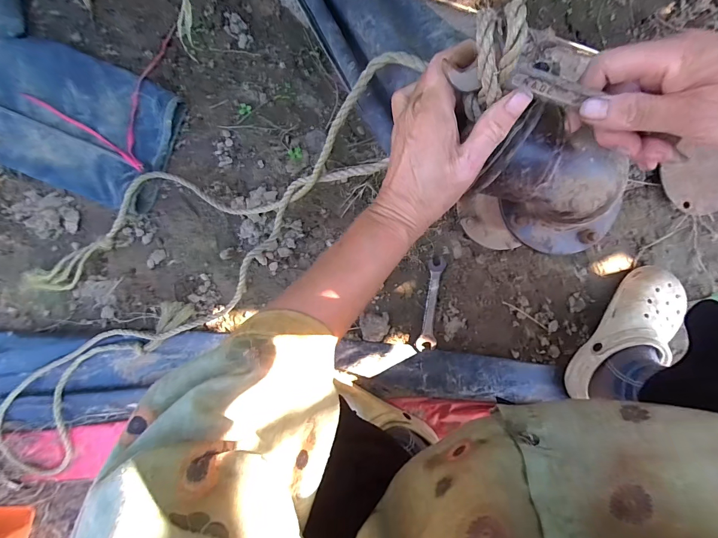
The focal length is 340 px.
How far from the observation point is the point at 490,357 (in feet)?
1.915

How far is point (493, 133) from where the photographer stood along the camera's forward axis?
0.704 ft

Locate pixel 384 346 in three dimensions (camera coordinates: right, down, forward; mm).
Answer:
(43, 132, 582)

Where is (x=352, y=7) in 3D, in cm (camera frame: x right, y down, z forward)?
(-0.6, -23.7, 30.9)

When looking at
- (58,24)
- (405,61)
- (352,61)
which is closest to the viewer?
(405,61)

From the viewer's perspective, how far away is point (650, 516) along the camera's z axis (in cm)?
17.8

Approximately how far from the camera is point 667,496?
17.9cm

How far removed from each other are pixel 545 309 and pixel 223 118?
0.624m

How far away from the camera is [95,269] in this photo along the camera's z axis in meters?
0.568

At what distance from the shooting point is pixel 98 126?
0.524 m

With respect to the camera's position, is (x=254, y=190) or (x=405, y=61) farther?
(x=254, y=190)

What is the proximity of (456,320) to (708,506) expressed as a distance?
42.0 centimetres

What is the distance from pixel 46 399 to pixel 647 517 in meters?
0.764

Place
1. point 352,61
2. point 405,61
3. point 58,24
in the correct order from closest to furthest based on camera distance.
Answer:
1. point 405,61
2. point 352,61
3. point 58,24

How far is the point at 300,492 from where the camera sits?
0.218 metres

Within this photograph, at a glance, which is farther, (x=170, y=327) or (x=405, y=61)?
(x=170, y=327)

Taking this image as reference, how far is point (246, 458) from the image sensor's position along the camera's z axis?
205 mm

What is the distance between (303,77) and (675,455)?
1.982 ft

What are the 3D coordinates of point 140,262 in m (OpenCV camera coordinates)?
(-0.366, -0.012, 0.571)

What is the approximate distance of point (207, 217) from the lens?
555 mm

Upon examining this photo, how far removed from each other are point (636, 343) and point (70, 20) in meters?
0.979

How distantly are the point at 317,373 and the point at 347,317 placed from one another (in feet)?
0.146

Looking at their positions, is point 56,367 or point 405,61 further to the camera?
point 56,367
